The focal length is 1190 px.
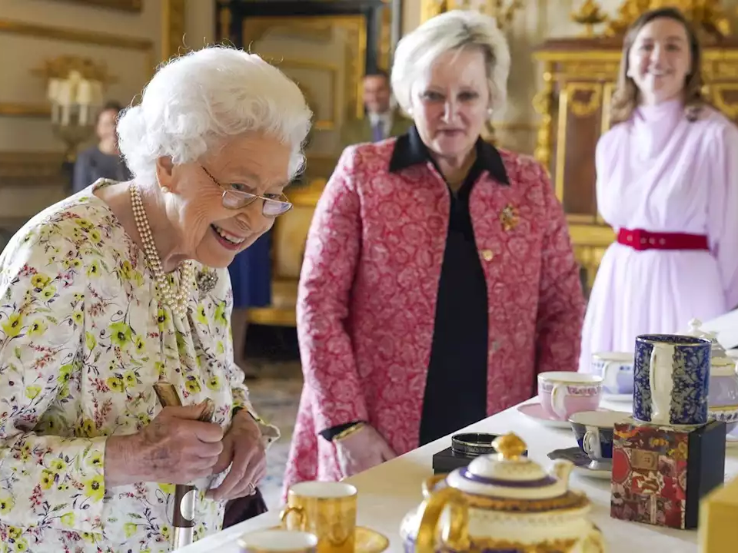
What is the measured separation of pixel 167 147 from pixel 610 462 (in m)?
0.76

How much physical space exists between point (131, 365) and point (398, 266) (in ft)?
2.65

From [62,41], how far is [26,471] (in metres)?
6.23

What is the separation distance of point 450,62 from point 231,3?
20.7ft

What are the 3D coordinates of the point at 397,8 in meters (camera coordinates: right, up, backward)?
(0.19, 1.77, -7.83)

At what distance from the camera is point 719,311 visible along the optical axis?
11.4ft

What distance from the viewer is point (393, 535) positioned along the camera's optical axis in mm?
1362

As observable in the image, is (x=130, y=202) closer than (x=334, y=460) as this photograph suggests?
Yes

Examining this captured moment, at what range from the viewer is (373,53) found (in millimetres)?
7929

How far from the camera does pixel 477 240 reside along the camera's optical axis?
2.40 metres

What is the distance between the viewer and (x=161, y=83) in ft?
5.63

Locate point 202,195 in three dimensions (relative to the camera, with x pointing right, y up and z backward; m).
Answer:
(-0.24, 0.12, -1.70)

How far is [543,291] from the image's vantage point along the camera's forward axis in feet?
8.29

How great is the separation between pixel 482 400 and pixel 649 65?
1484 mm

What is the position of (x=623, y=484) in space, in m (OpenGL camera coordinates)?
(0.30, -0.25, -1.41)

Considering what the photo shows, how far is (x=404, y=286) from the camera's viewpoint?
2.37m

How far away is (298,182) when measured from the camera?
7669mm

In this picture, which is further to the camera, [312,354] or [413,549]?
[312,354]

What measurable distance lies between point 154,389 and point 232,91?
437 mm

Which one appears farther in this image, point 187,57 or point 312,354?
point 312,354

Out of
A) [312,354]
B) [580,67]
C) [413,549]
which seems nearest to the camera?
[413,549]

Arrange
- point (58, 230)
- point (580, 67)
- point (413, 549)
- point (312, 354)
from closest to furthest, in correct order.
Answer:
point (413, 549) → point (58, 230) → point (312, 354) → point (580, 67)

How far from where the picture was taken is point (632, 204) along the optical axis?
3.64 metres
